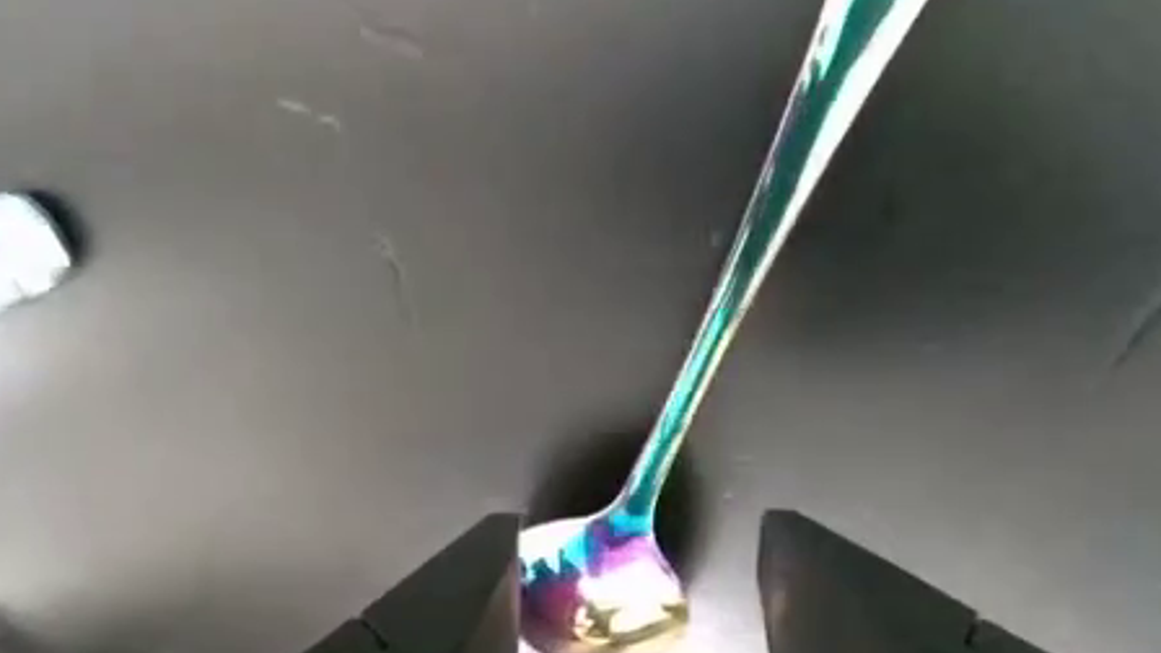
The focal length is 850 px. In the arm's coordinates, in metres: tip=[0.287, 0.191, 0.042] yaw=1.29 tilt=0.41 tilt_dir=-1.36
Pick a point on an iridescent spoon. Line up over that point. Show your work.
Iridescent spoon: pixel (739, 273)
Going straight down, the gripper lands at: (703, 405)
Gap right in the picture ≈ 0.003 m
Gap up in the picture ≈ 0.024 m
Picture right, in the arm's axes = (cos(yaw), sin(yaw)) = (cos(1.29), sin(1.29)) = (0.277, 0.961)
Picture up, in the arm's axes = (-sin(yaw), cos(yaw)) = (-0.961, 0.277)
Move = gap right · picture right + gap up · picture up = 0.003 · (0.277, 0.961) + 0.024 · (-0.961, 0.277) = (-0.022, 0.010) m
Goal = tip + move = (0.287, 0.191) + (-0.022, 0.010) = (0.265, 0.201) m
Length of the move = √((-0.022)² + 0.010²) = 0.024 m
Lined up already (within 0.02 m)? 0.024 ≥ 0.02, so no
